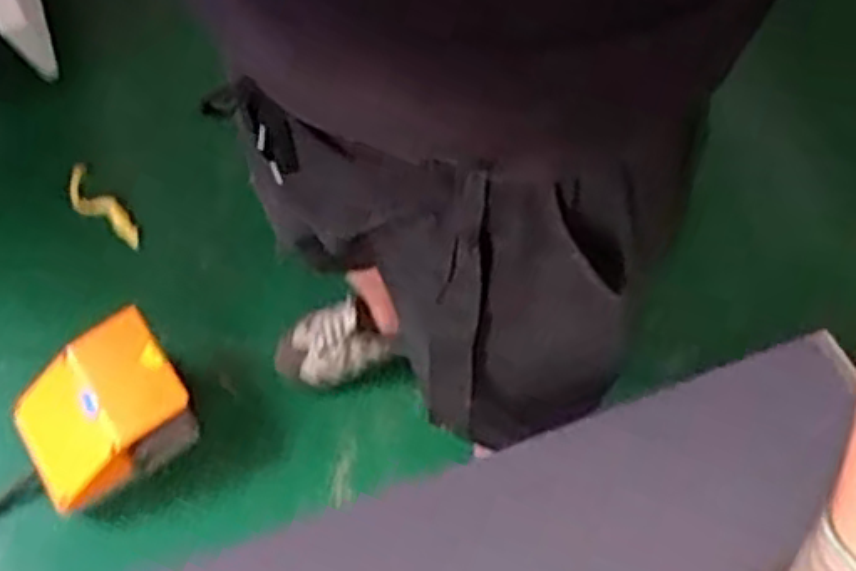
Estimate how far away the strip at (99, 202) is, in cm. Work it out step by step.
Opposite edges: (69, 176), (140, 247)
Real size ≈ 17.4 cm
Size in the image = √((140 - 69)² + (247 - 176)²) = 100 px
Focal length ≈ 940 px
Depth = focal length × real size / size in the image = 940 × 17.4 / 100 = 163.6 cm
